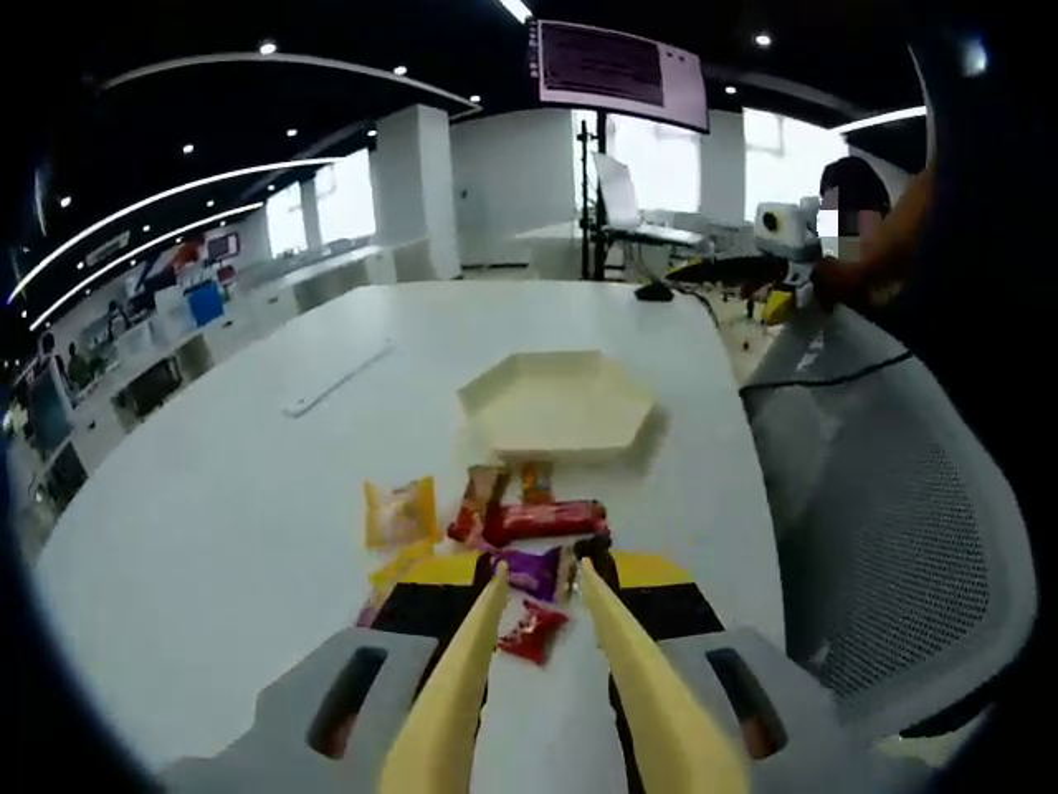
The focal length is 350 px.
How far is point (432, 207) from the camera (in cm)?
374.3
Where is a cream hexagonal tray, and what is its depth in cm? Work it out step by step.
Location: (571, 404)
Edges: (462, 405), (652, 405)
Size in pixels = 652 - 462 = 190 px
Actual size ≈ 20.8 cm
Depth = focal length * actual size / size in pixels = 350 * 20.8 / 190 = 38.3 cm
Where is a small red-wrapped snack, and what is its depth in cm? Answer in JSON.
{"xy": [531, 640], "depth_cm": 16.8}
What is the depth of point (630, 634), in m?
0.058
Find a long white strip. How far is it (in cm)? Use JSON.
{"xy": [314, 161], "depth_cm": 378.2}
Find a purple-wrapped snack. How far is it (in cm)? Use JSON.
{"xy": [538, 574], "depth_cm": 20.5}
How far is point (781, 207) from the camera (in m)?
0.274
